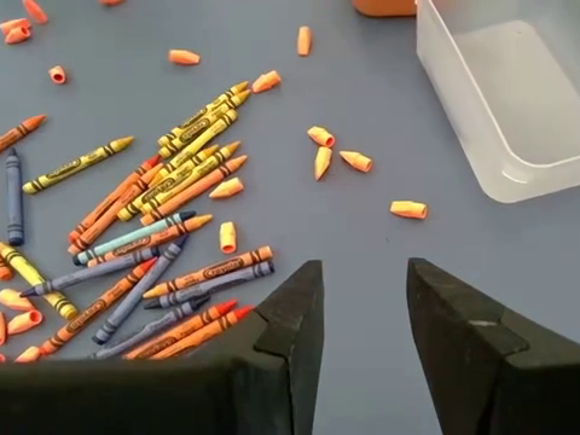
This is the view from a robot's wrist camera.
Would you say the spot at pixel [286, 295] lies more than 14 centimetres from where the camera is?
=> nope
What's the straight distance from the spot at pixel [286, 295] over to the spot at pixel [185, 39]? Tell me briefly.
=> Close to 36.5 centimetres.
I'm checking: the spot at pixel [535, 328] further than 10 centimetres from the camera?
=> nope
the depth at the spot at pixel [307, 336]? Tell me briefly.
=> That's 7.7 centimetres.
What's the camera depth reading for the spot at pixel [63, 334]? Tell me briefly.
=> Roughly 27.4 centimetres.
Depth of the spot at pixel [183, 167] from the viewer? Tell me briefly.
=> 31.7 centimetres.
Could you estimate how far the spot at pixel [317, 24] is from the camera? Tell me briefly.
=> Roughly 36.5 centimetres from the viewpoint.
